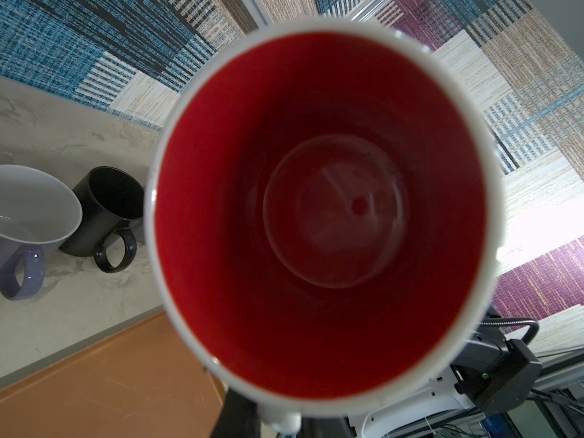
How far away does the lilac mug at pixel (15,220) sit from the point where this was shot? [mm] I'd say 302 mm.
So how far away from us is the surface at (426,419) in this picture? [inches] 15.3 in, roughly.
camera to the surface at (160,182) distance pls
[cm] Close to 6.4 cm.
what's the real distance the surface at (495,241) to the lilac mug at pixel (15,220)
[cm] Best guess: 45.5 cm.
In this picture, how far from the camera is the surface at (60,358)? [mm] It's about 271 mm away.
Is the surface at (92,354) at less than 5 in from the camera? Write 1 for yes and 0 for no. 0
